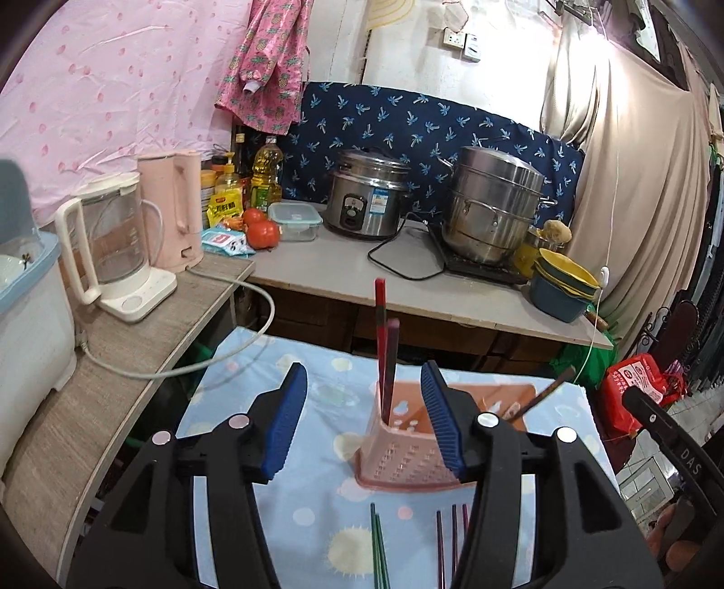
To make space for a caption beside the pink jug, away from the rice cooker, should the image be padded on the right or left edge? -> left
If the robot exchanged the positions of the rice cooker and the pink jug, would the pink jug appear on the left or right of the rice cooker? -> right
Would a gripper nudging the steel steamer pot at pixel (491, 213) straight to the image's closest side edge push it left or right? -> right
